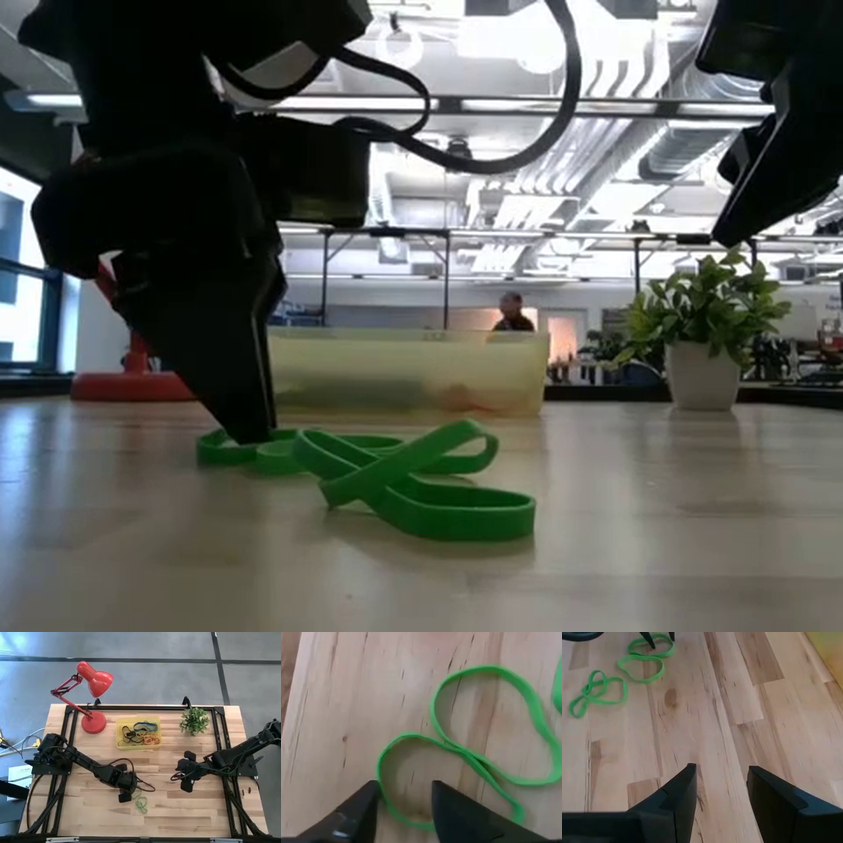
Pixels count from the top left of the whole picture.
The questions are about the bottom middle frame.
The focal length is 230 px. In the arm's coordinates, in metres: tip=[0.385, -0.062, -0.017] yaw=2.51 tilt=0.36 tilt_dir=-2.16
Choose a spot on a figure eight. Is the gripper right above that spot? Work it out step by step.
Figure eight: pixel (479, 745)
Spot straight below the gripper: (408, 793)
Gap right in the image ≈ 0.032 m
Gap up in the image ≈ 0.022 m
Image right, in the arm's axes = (cos(yaw), sin(yaw)) = (cos(2.51), sin(2.51)) = (-0.807, 0.590)
Image up, in the arm's axes = (-sin(yaw), cos(yaw)) = (-0.590, -0.807)
Move = gap right × image right + gap up × image up = 0.032 × (-0.807, 0.590) + 0.022 × (-0.590, -0.807) = (-0.039, 0.001) m
New position = tip + move = (0.385, -0.062) + (-0.039, 0.001) = (0.346, -0.061) m
Length of the move = √((-0.039)² + 0.001²) = 0.039 m
Lined up (within 0.02 m)? 0.039 ≥ 0.02, so no
